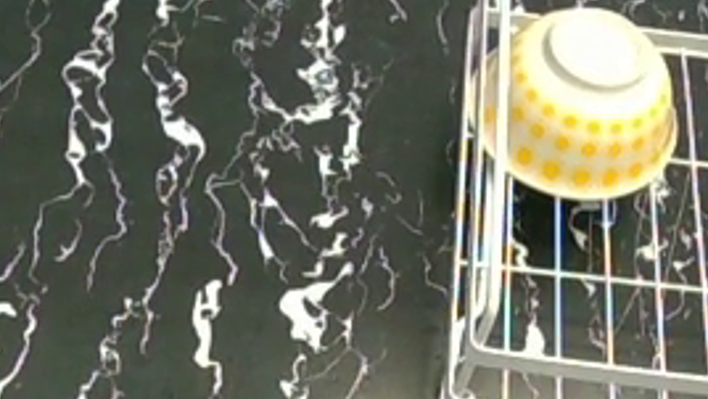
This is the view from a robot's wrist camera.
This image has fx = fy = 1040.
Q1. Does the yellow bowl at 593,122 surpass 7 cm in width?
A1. yep

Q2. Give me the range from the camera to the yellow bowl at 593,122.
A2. Roughly 536 mm from the viewpoint.

